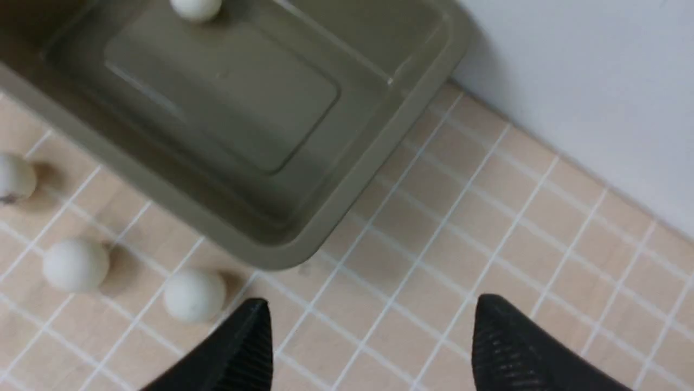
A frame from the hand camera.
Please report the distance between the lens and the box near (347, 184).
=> 30.4 cm.
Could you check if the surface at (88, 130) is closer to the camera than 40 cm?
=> Yes.
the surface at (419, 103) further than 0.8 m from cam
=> No.
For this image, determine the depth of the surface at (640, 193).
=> 41.4 cm.
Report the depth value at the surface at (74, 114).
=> 30.8 cm.
